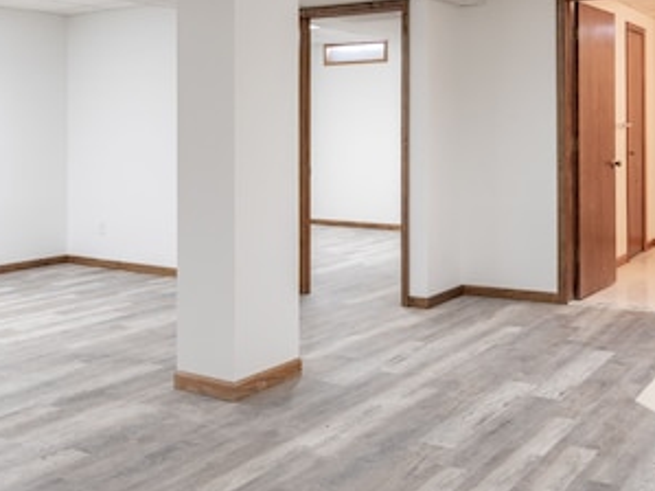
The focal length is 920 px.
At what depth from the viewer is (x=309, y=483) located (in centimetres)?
280

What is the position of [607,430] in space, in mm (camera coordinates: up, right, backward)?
(-668, 1012, -3281)

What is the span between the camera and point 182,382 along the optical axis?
3.87 m

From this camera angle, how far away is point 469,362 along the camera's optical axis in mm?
4303

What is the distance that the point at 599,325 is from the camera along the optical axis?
5.14 metres

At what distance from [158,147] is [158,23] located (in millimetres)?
931

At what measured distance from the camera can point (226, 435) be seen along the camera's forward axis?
10.7 feet

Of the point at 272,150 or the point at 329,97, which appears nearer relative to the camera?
the point at 272,150

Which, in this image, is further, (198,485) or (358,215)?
(358,215)

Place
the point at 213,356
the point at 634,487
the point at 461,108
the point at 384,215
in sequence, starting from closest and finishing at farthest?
the point at 634,487 → the point at 213,356 → the point at 461,108 → the point at 384,215

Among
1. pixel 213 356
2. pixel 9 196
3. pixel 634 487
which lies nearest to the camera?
pixel 634 487

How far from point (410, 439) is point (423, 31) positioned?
10.5 feet

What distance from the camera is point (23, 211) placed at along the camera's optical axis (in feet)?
24.3

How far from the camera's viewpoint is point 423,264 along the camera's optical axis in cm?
577

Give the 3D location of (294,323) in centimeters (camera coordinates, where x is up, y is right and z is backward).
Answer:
(-35, -15, -412)

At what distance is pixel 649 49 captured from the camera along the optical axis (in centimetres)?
824

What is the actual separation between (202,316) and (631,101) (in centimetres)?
497

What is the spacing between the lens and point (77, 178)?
7.66 m

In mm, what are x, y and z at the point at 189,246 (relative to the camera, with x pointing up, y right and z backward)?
(-6, -576, -3851)

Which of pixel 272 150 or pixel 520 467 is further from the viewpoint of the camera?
pixel 272 150

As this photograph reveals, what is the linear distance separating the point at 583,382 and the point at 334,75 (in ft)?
25.9

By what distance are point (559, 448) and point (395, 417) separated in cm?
65

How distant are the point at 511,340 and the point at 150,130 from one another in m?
3.60
